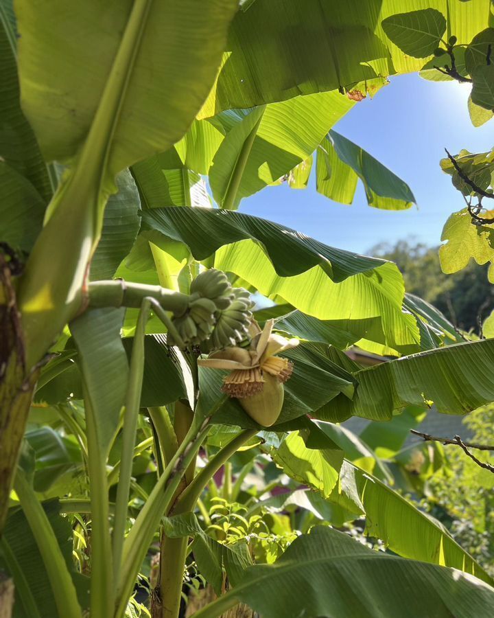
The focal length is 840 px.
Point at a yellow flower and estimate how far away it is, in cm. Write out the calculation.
Pixel: (256, 372)
Edge pixels: (252, 321), (261, 424)
Span in pixels = √((261 − 252)² + (424 − 321)²) = 103 px
Actual span ≈ 23.8 cm
Distance = focal length × actual span ÷ span in pixels = 840 × 23.8 ÷ 103 = 194.1 cm
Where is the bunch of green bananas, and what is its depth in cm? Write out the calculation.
Pixel: (214, 312)
Edge pixels: (191, 344), (232, 288)
Span in pixels = √((232 − 191)² + (344 − 288)²) = 69 px
Actual span ≈ 14.4 cm
Distance = focal length × actual span ÷ span in pixels = 840 × 14.4 ÷ 69 = 175.3 cm
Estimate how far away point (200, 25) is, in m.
1.633
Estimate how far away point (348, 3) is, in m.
2.257
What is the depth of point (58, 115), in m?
1.617
